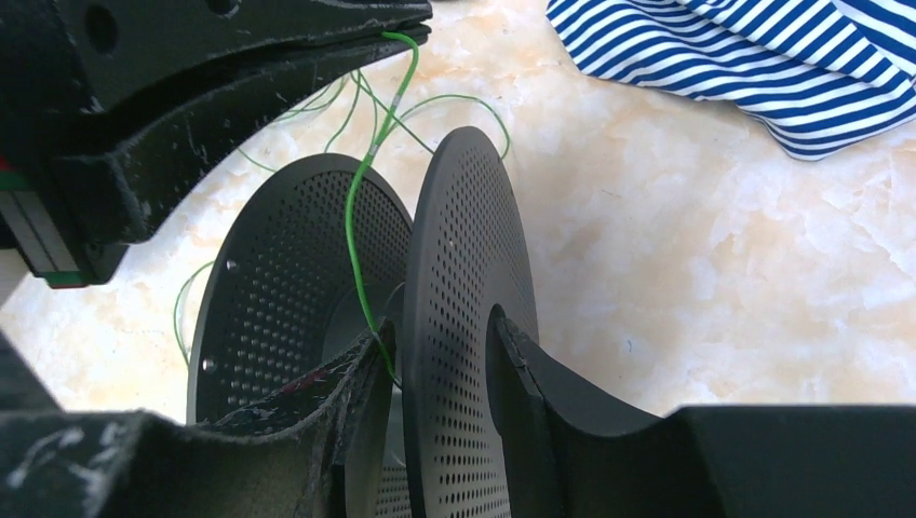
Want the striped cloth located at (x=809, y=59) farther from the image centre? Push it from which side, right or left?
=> left
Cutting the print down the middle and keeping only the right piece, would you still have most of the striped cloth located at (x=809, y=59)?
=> yes
